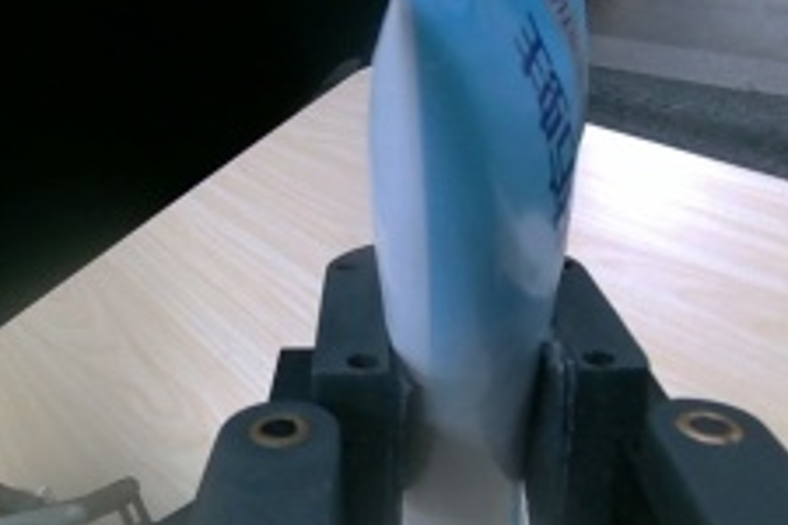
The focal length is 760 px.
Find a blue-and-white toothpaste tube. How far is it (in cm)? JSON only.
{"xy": [481, 43], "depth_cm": 6.5}
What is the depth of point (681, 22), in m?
1.839
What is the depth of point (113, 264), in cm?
61.1
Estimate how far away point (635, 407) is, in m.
0.076
